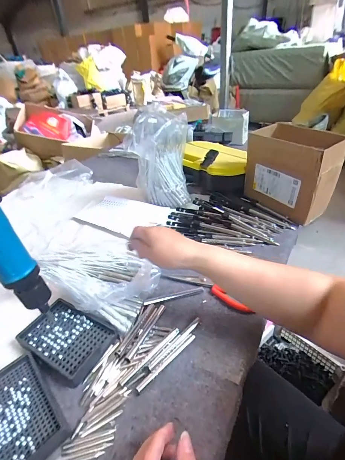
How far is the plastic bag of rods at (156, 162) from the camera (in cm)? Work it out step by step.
Edges: (155, 104), (160, 206)
Physical span ≈ 28.6 cm
Span in the image = √((160 − 155)² + (206 − 104)²) = 102 px
Focal length ≈ 260 px
Depth = focal length × physical span / span in the image = 260 × 28.6 / 102 = 72.9 cm
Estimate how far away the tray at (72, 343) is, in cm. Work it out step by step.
Edges: (38, 315), (97, 362)
Physical span ≈ 11.8 cm
Span in the image = √((97 − 38)² + (362 − 315)²) = 75 px
Depth = focal length × physical span / span in the image = 260 × 11.8 / 75 = 40.9 cm
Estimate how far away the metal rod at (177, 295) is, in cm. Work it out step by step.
Edges: (143, 303), (203, 289)
Physical span ≈ 11.2 cm
Span in the image = √((203 − 143)² + (303 − 289)²) = 62 px
Depth = focal length × physical span / span in the image = 260 × 11.2 / 62 = 47.0 cm
